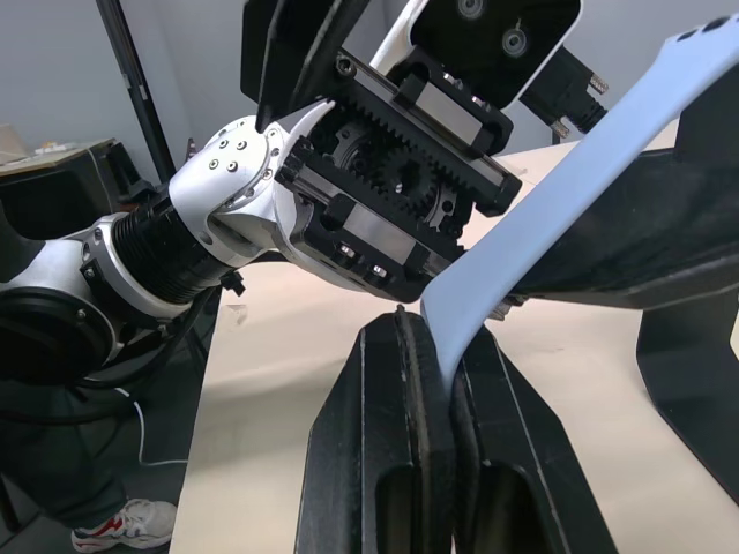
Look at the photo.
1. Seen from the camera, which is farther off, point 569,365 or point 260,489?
point 569,365
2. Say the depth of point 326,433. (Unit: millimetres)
64 millimetres
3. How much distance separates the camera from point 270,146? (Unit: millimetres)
206 millimetres
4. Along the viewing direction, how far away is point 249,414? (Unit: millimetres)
279 millimetres
